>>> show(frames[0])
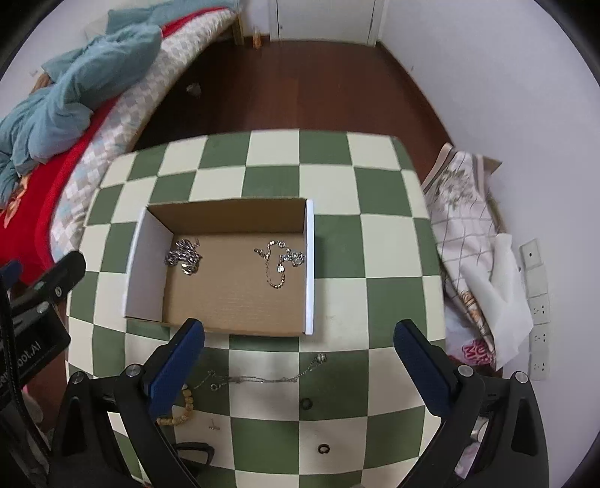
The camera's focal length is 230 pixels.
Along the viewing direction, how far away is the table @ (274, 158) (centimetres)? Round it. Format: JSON {"value_cm": 31}
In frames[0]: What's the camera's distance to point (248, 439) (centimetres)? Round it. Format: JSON {"value_cm": 19}
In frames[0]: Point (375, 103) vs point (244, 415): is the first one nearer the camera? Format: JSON {"value": false}
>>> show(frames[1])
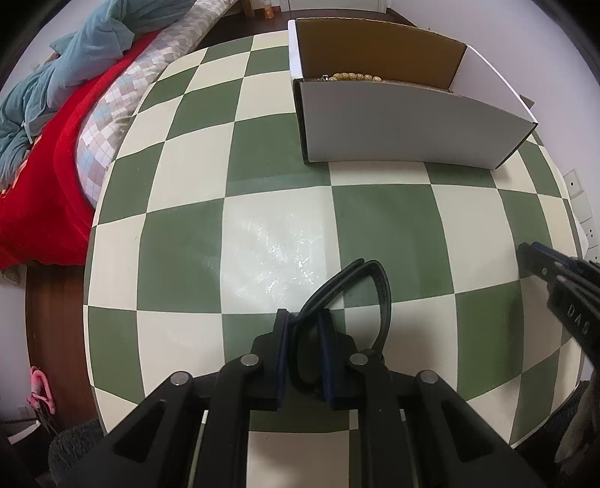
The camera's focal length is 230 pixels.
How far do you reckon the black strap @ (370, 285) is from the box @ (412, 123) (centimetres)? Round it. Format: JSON {"value_cm": 10}
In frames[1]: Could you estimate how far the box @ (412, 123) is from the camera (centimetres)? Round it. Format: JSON {"value_cm": 11}
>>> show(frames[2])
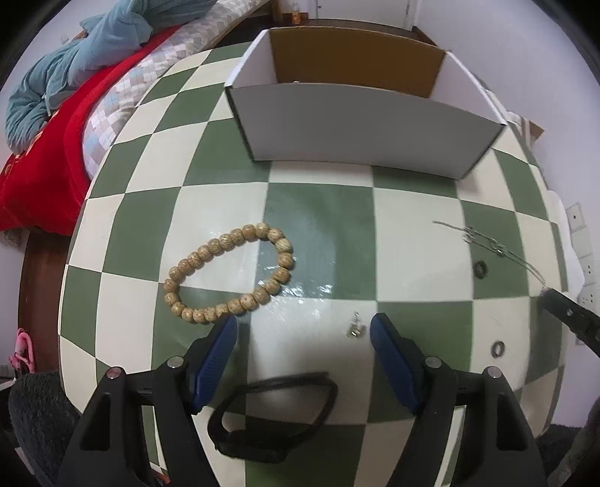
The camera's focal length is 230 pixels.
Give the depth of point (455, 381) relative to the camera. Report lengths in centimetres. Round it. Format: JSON {"value_cm": 6}
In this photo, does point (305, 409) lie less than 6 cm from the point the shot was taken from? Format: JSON {"value": false}
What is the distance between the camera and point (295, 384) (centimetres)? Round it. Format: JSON {"value_cm": 12}
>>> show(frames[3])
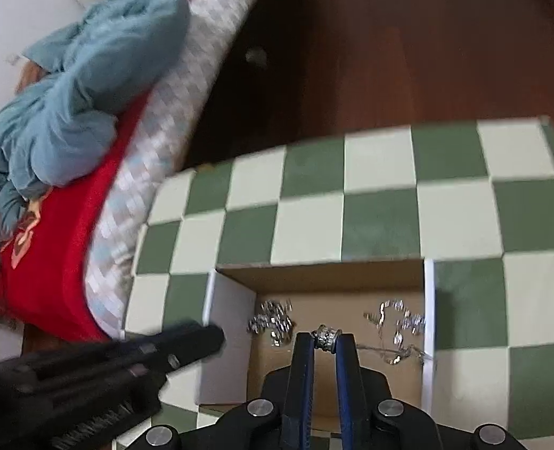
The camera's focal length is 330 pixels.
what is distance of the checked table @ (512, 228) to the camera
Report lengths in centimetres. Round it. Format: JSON {"value_cm": 24}
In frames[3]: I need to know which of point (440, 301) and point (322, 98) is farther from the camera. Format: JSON {"value": "point (322, 98)"}
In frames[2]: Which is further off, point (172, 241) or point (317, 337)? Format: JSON {"value": "point (172, 241)"}
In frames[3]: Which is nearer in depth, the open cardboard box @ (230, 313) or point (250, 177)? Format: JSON {"value": "open cardboard box @ (230, 313)"}
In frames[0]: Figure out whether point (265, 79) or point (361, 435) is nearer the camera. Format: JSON {"value": "point (361, 435)"}
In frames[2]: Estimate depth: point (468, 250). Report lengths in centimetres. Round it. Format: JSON {"value_cm": 14}
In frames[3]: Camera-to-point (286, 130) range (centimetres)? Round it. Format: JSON {"value_cm": 108}
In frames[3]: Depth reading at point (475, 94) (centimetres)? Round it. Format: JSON {"value_cm": 81}
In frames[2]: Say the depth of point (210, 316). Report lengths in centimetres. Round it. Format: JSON {"value_cm": 13}
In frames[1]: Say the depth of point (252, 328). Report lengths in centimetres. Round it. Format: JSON {"value_cm": 13}
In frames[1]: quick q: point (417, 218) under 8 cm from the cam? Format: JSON {"value": false}
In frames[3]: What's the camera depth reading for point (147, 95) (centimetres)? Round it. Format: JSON {"value_cm": 65}
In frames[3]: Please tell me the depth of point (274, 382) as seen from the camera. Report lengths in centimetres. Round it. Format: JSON {"value_cm": 9}
